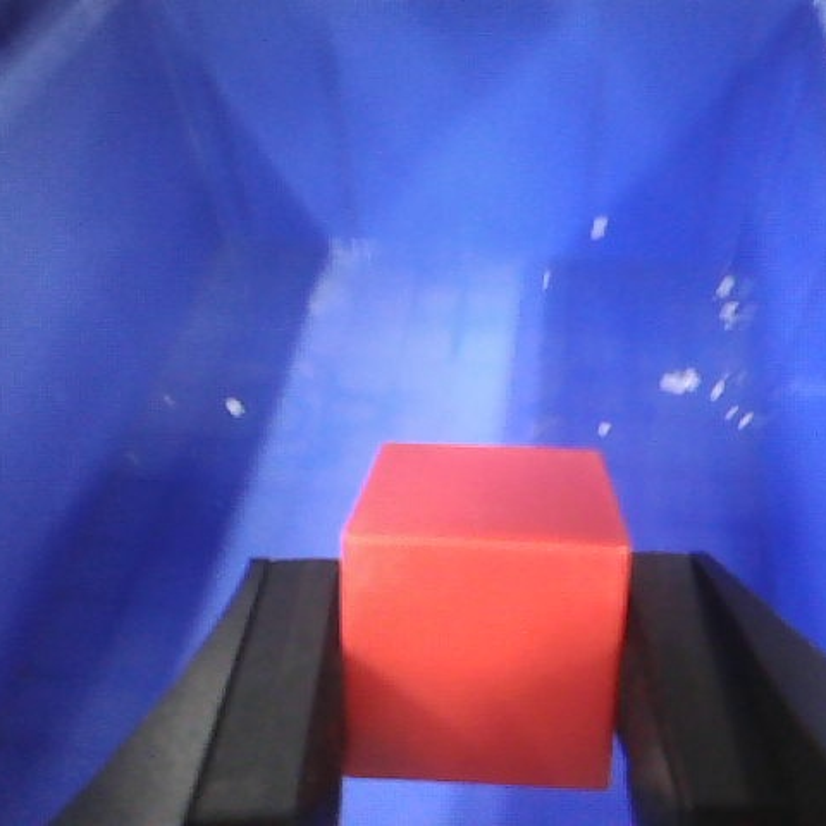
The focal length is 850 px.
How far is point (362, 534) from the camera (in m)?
0.101
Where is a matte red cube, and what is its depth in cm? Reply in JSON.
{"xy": [487, 554], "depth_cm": 9.9}
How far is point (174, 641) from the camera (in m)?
0.355
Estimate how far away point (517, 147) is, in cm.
46.3
